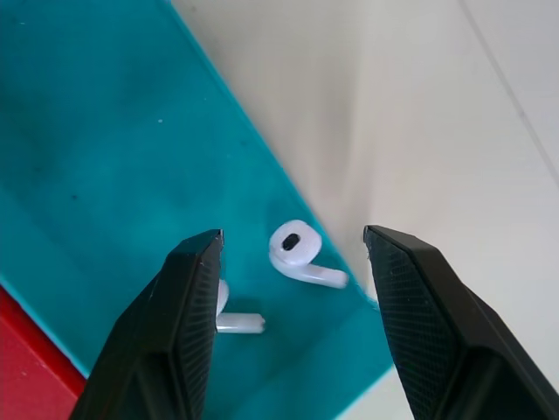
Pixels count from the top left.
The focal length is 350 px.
The camera sees the earbuds at pixel (299,254) at a depth of 13 centimetres.
From the viewpoint of this photo, the spot at (440,388) is 6 centimetres away.
The spot at (440,388) and the earbuds at pixel (299,254) sit about 8 centimetres from each other.
The distance from the camera to the spot at (272,295) comes out to 15 centimetres.
The camera is separated from the spot at (123,228) by 14 centimetres.
The image puts the spot at (319,284) at a depth of 15 centimetres.
In this image, the depth of the spot at (357,63) is roughly 15 centimetres.
